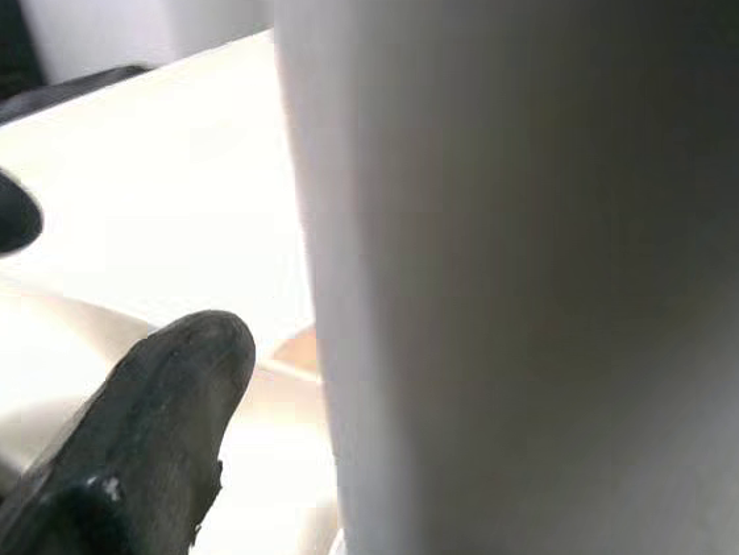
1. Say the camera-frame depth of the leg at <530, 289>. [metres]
0.044 metres or so.
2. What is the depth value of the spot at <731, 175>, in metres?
About 0.041 metres.
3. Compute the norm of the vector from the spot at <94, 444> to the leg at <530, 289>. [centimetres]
About 5.2 centimetres apart.
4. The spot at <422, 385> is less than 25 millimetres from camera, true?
No.
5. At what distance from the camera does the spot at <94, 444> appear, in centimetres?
The camera is 6.1 centimetres from the spot at <94, 444>.
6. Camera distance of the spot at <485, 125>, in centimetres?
The depth is 3.8 centimetres.
